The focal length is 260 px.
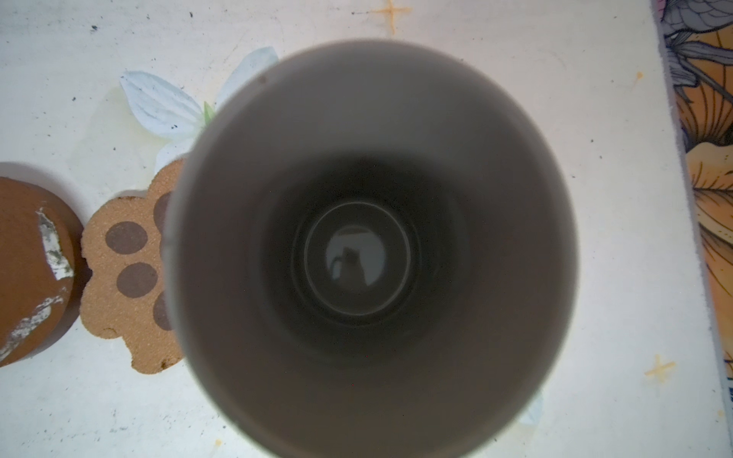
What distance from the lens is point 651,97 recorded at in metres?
0.193

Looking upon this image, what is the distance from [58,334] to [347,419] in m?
0.208

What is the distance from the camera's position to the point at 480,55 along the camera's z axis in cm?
18.7

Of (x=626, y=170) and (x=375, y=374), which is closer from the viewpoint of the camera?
(x=375, y=374)

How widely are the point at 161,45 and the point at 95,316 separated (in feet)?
0.567

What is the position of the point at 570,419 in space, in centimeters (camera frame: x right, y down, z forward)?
(14.8, 11.6, 17.9)

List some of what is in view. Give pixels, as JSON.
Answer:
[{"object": "grey cup", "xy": [368, 254]}]

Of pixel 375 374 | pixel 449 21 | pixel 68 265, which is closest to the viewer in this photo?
pixel 375 374

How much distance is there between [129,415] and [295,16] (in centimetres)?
27.3

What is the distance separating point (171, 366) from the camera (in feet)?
0.546

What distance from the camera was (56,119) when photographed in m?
0.170

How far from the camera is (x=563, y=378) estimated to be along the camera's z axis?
18.0cm

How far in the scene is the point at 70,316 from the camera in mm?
159

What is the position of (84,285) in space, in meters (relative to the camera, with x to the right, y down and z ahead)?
(-0.172, 0.025, 0.161)

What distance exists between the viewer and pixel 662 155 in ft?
0.627

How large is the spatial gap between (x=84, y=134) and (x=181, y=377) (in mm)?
163

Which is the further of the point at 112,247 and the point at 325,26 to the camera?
the point at 325,26

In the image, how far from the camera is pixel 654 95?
19.3 cm
